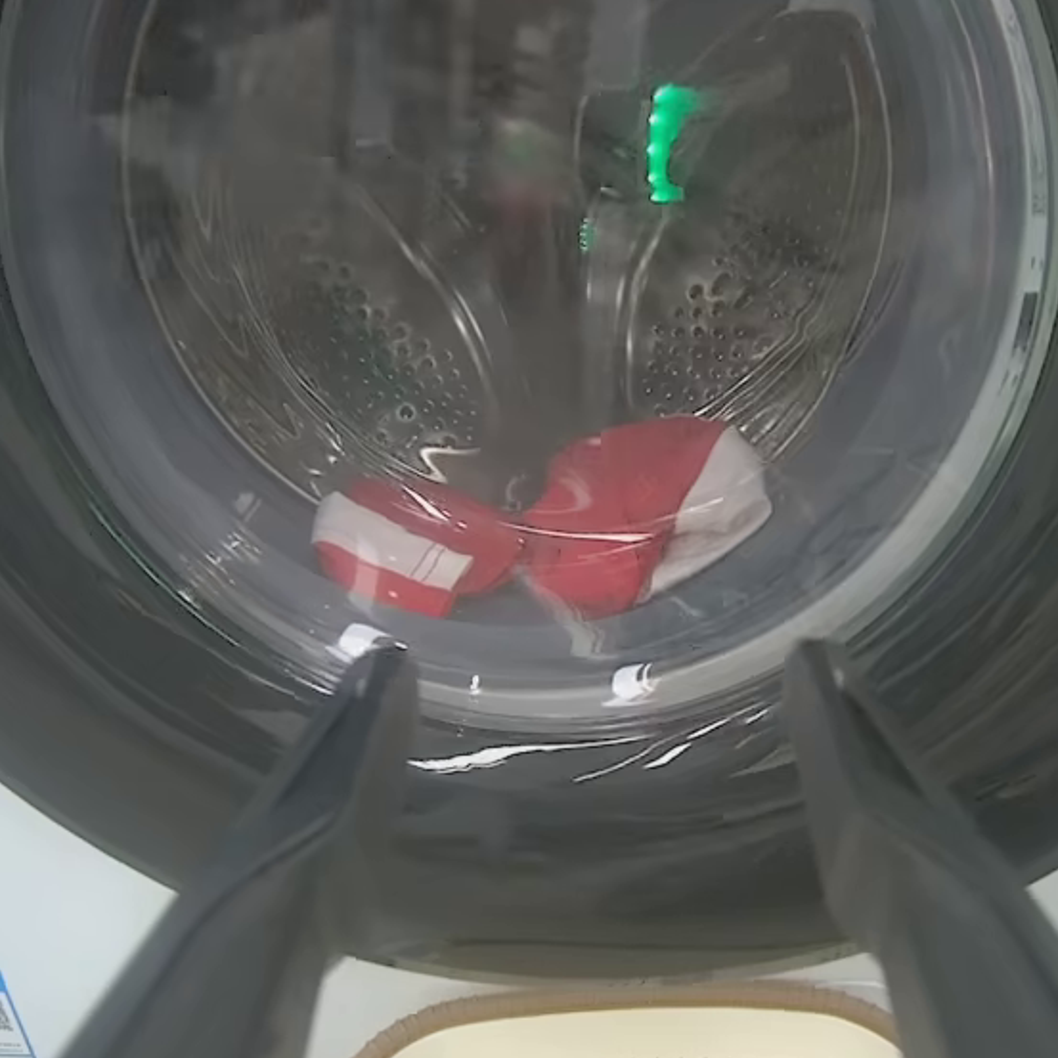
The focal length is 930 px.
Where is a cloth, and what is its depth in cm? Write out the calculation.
Pixel: (655, 504)
Edge pixels: (525, 564), (753, 450)
Size in pixels = √((753 - 525)² + (564 - 450)²) = 255 px
True size ≈ 10.9 cm
Depth = focal length · true size / size in pixels = 930 · 10.9 / 255 = 39.8 cm
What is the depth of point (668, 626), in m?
0.386
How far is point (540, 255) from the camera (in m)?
0.360
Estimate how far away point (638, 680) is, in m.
0.386
